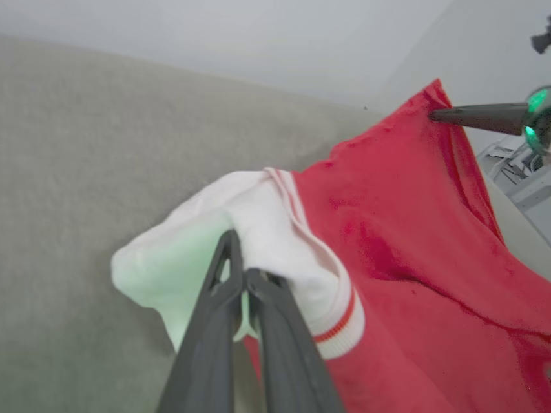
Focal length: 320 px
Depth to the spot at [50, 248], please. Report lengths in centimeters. 15.5 centimeters from the camera.
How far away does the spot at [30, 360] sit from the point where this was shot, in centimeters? Close to 12.8 centimeters.
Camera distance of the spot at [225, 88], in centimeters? It's roughly 31.7 centimeters from the lens.
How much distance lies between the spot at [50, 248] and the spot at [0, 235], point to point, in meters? 0.025 meters
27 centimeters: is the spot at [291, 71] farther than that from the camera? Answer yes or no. Yes.
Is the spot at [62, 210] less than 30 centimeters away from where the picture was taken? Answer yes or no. Yes.
